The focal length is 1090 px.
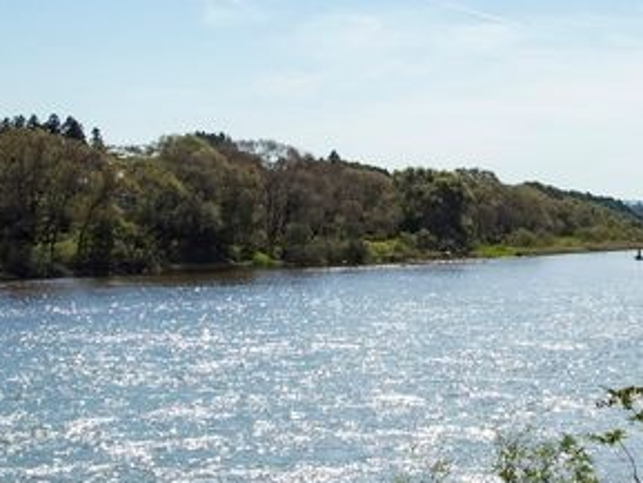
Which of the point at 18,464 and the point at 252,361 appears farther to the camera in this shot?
the point at 252,361

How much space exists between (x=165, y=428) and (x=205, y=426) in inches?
62.2

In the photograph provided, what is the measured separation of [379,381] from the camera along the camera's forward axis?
56.3m

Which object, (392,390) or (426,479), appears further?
(392,390)

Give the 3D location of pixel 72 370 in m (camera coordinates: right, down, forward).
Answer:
(-13.09, 6.86, 61.44)

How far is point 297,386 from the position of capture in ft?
183

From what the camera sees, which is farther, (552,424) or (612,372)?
(612,372)

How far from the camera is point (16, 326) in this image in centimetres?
8349

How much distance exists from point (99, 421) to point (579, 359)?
28522mm

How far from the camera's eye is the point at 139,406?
5103cm

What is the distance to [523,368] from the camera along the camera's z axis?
196ft

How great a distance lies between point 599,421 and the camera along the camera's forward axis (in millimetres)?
43457

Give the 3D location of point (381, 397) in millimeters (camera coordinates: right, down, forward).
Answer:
(2933, 7304, 51718)

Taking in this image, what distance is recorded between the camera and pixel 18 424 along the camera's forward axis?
47485 mm

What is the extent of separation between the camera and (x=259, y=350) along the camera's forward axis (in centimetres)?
6953

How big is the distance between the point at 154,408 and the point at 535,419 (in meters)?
17.1

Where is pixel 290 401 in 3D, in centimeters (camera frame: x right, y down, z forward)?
(-129, 736, 5140)

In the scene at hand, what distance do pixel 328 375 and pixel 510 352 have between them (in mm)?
13641

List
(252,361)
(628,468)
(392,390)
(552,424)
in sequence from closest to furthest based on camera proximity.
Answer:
1. (628,468)
2. (552,424)
3. (392,390)
4. (252,361)

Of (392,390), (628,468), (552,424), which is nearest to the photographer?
(628,468)

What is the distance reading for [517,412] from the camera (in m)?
46.4

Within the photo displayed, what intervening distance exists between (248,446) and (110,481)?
20.8 feet

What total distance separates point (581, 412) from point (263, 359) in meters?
24.4
